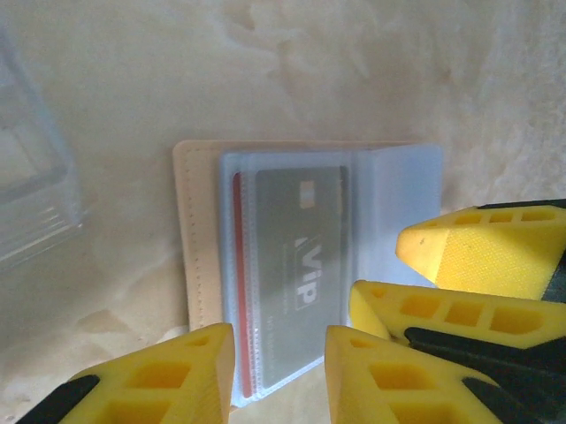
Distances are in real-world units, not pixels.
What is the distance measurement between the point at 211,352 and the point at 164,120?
0.08 meters

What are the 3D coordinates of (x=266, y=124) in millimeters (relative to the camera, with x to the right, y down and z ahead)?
(-4, -36, 139)

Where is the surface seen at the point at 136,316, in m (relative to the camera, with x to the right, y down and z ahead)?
(-0.046, 0.034, 0.114)

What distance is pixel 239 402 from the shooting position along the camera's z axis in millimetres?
136

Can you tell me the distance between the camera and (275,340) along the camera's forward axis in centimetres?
14.1

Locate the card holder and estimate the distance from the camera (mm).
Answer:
(199, 230), 124 mm

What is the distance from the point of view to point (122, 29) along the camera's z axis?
103 millimetres

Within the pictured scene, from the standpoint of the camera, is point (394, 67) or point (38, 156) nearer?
point (38, 156)

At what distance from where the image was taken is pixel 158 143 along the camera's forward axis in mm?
113

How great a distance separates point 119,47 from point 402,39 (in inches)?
5.95

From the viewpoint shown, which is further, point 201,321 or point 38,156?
point 201,321

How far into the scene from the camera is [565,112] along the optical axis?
1.257 ft

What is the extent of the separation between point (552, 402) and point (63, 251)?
4.83 inches

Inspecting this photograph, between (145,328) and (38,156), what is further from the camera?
(145,328)

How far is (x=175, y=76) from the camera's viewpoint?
0.377 feet

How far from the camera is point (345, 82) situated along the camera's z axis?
0.16 meters

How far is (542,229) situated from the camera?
0.395ft
